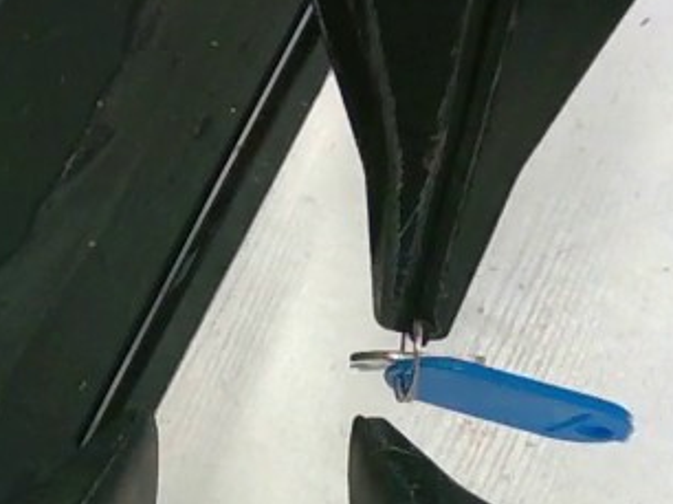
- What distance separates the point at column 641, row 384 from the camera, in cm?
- Roughly 37.5 centimeters.
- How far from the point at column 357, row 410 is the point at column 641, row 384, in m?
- Estimated: 0.121 meters.
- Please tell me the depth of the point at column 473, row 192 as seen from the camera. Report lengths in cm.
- Its depth is about 13.4 centimeters.
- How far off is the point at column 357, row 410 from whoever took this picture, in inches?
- The depth is 14.4 inches.
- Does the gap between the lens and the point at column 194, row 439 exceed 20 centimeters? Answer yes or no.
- Yes
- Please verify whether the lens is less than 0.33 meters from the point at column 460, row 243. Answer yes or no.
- Yes
